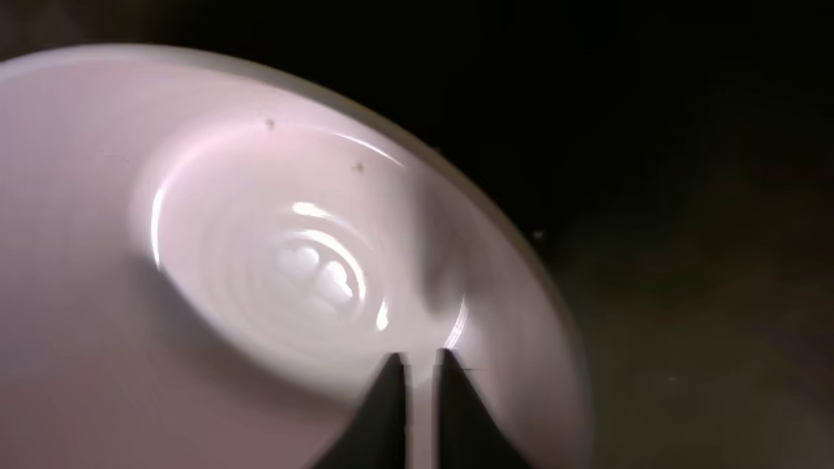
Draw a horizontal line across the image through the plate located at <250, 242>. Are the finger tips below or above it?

In the image, the finger tips are below the plate located at <250, 242>.

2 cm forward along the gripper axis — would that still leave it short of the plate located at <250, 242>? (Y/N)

Y.

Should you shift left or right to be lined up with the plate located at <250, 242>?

From what I can see, left.

